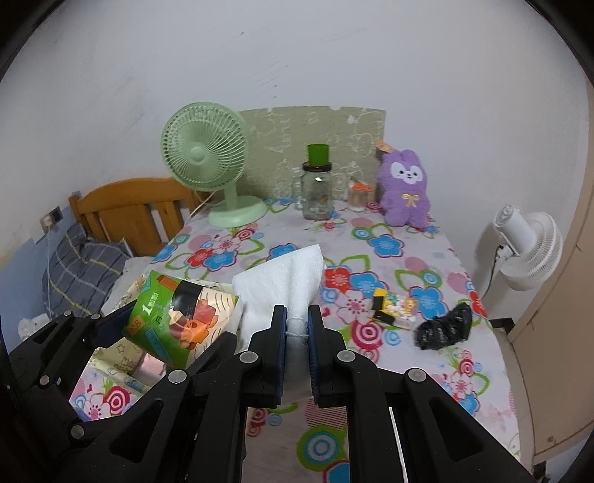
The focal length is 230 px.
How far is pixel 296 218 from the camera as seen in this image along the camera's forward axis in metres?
0.590

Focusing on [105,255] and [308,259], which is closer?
[308,259]

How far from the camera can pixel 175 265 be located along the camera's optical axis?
456 millimetres

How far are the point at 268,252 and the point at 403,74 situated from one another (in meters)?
0.595

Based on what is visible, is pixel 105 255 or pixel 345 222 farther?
pixel 105 255

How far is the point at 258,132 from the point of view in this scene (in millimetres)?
591

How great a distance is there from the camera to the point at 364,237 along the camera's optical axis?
0.500 metres

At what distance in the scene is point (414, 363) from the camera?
0.832 ft

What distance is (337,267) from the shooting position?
426 mm

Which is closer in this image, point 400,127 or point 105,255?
point 400,127

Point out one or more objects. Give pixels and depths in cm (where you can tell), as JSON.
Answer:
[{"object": "floral tablecloth", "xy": [396, 354], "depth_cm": 26.9}, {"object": "white fan", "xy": [527, 253]}, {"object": "white foam sheet", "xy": [286, 279], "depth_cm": 13.5}, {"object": "black crumpled bag", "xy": [446, 327], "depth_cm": 26.2}, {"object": "green desk fan", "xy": [208, 156], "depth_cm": 42.3}, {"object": "small yellow candy packet", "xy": [394, 308], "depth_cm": 30.6}]

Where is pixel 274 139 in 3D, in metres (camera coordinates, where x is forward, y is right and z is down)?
(0.599, -0.060, -0.333)

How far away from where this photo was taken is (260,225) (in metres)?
0.572

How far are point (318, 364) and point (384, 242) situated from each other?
455mm

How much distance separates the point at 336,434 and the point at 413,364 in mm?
138

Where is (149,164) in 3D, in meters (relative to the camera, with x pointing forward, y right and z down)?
(0.674, -0.540, -0.333)

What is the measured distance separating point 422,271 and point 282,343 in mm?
401

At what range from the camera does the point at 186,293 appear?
0.425 ft
